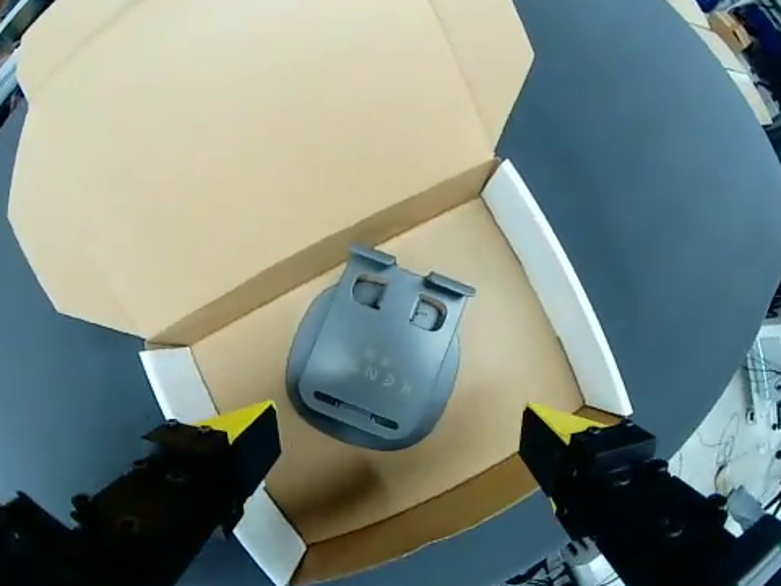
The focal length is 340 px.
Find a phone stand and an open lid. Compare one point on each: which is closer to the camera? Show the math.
Phone stand: pixel (377, 362), depth ≈ 14.4 cm
Open lid: pixel (252, 119), depth ≈ 11.0 cm
Depths: 11.0 < 14.4
Answer: open lid
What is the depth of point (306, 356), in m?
0.164
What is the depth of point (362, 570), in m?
0.119
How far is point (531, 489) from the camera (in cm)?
12.9
